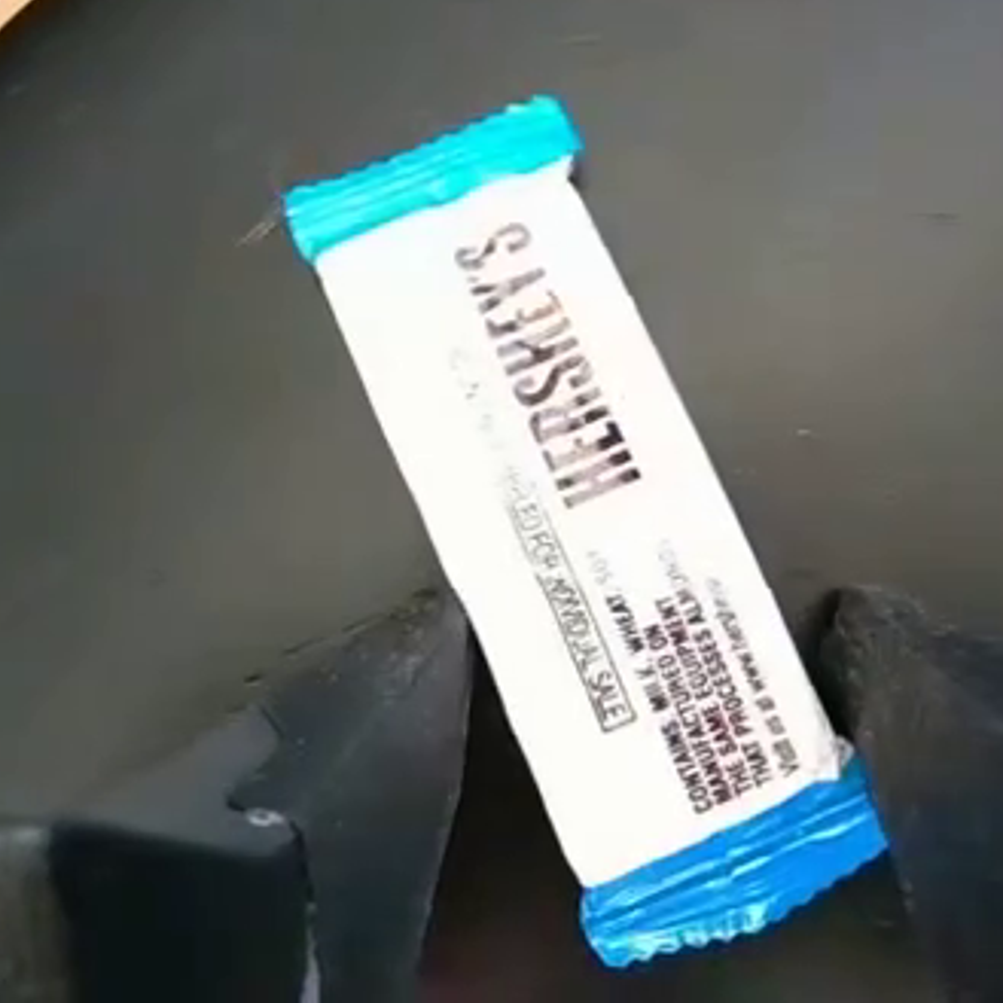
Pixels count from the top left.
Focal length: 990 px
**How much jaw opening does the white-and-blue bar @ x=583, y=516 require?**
1.1 inches

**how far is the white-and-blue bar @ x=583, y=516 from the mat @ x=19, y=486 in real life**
2.3 inches

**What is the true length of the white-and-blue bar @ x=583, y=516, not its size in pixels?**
3.3 inches

